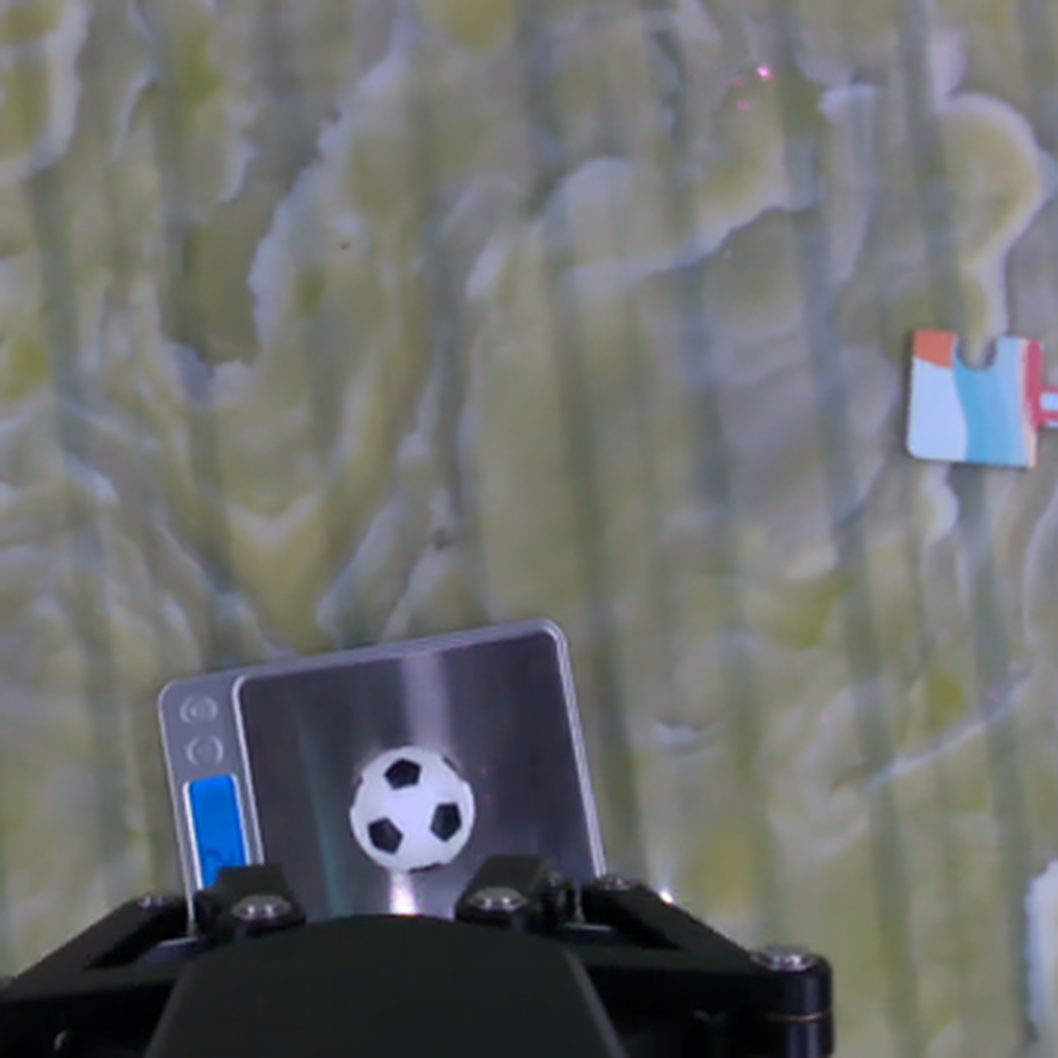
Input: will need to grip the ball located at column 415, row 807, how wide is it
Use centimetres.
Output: About 3.6 cm
